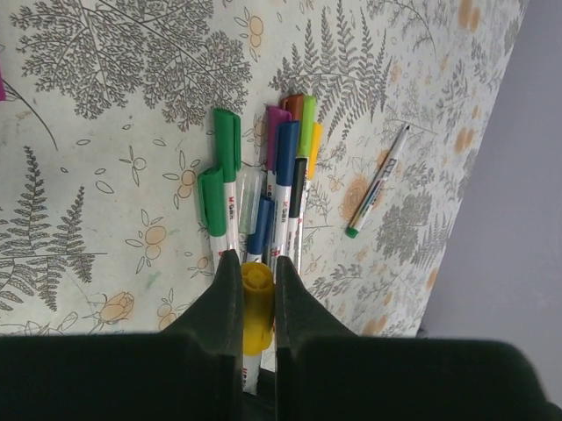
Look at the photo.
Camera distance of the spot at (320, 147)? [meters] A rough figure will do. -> 0.30 m
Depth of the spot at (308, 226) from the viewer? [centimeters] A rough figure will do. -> 32 cm
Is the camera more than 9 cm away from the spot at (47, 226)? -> Yes
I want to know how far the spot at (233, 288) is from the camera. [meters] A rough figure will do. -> 0.10 m
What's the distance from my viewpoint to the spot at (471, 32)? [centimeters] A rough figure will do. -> 46 cm
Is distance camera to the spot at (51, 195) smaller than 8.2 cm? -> No
